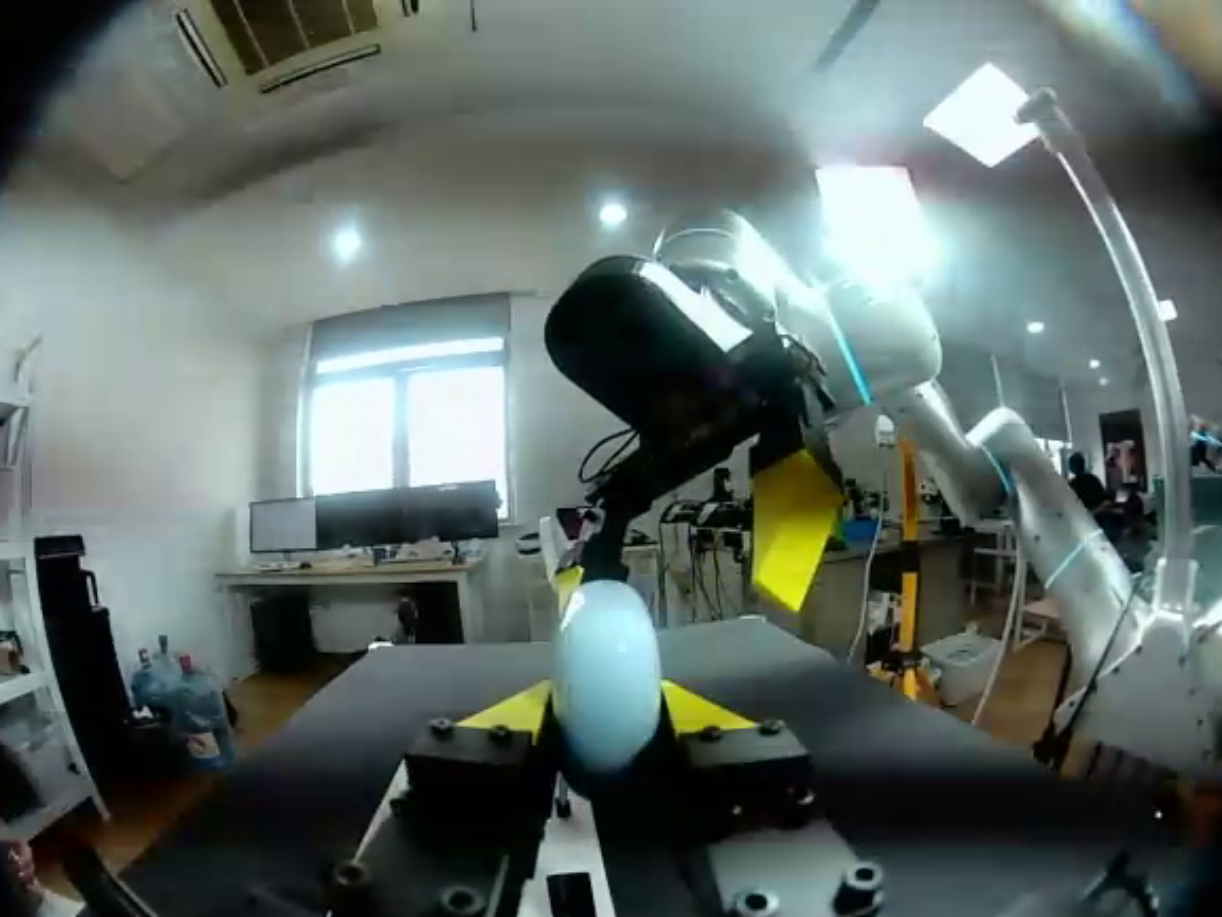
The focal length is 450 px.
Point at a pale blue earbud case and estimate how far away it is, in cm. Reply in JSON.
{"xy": [608, 676], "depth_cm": 10.1}
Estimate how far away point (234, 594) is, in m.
2.082
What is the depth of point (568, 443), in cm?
287.8
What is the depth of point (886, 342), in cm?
27.0
